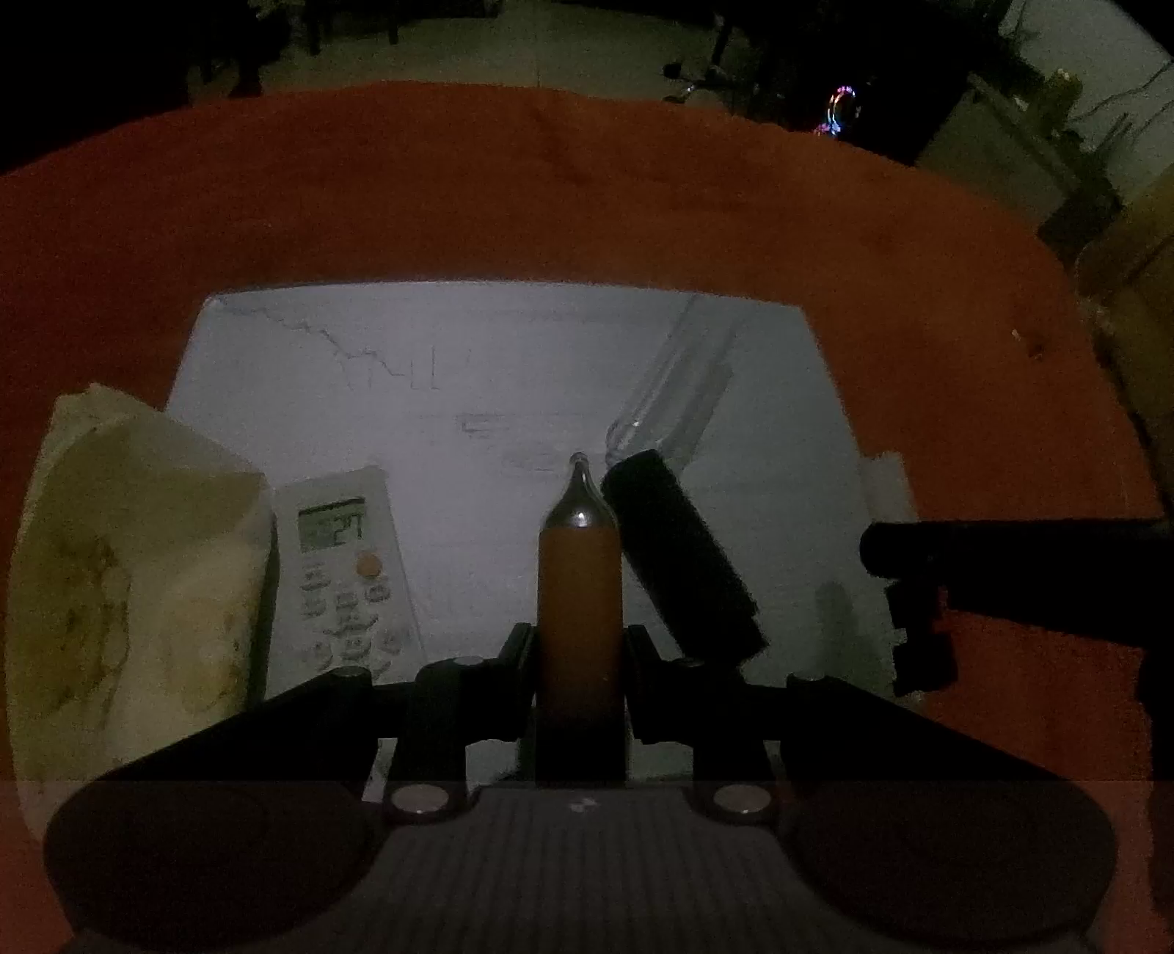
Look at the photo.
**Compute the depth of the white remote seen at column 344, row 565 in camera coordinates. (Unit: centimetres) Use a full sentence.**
The range from the camera to the white remote seen at column 344, row 565 is 18.3 centimetres.

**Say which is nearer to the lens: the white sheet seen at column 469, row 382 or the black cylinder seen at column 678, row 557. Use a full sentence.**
From the camera's viewpoint, the closer of the white sheet seen at column 469, row 382 and the black cylinder seen at column 678, row 557 is the black cylinder.

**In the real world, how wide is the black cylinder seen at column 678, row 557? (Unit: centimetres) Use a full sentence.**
The true width of the black cylinder seen at column 678, row 557 is 3.4 centimetres.

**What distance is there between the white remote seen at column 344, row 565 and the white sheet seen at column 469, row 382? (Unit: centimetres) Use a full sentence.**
The distance of the white remote seen at column 344, row 565 from the white sheet seen at column 469, row 382 is about 10.2 centimetres.

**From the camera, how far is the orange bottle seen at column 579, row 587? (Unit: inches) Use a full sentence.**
In camera coordinates, the orange bottle seen at column 579, row 587 has a depth of 5.2 inches.

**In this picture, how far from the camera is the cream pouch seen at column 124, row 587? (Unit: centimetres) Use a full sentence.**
Looking through the camera, the cream pouch seen at column 124, row 587 is about 13.4 centimetres away.

